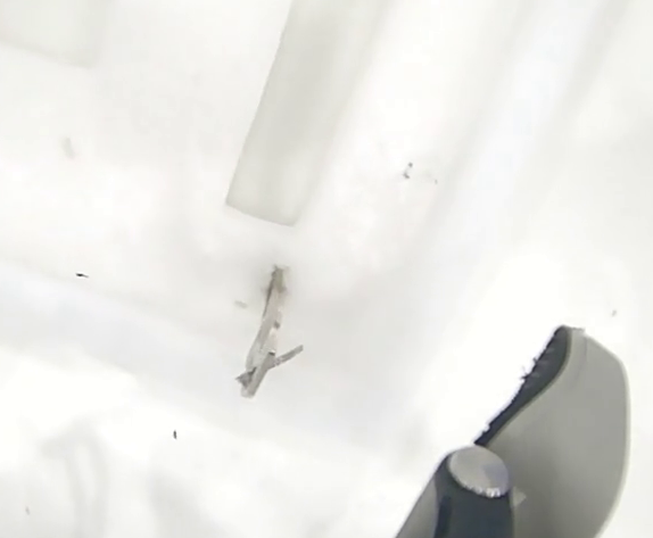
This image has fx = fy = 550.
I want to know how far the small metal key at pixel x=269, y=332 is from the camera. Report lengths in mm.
approximately 167 mm
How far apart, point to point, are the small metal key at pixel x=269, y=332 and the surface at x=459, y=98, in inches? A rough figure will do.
approximately 3 in
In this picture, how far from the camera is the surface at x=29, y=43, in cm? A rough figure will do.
approximately 15 cm
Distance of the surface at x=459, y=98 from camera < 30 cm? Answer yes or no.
yes
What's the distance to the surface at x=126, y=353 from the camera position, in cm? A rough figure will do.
approximately 20 cm
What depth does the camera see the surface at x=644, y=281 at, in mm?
approximately 212 mm
